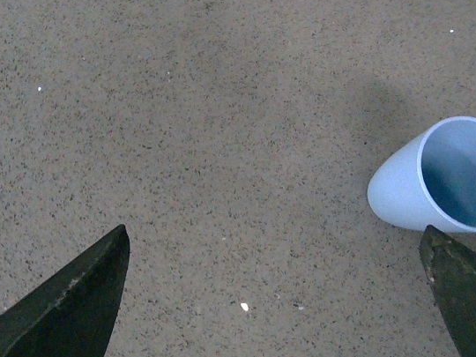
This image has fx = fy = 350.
How far does the hand need to go straight ahead to be even with the cup, in mm?
Answer: 164 millimetres
Which side of the fingers is the cup on, and how far over, in mm?
Answer: Right by 168 millimetres
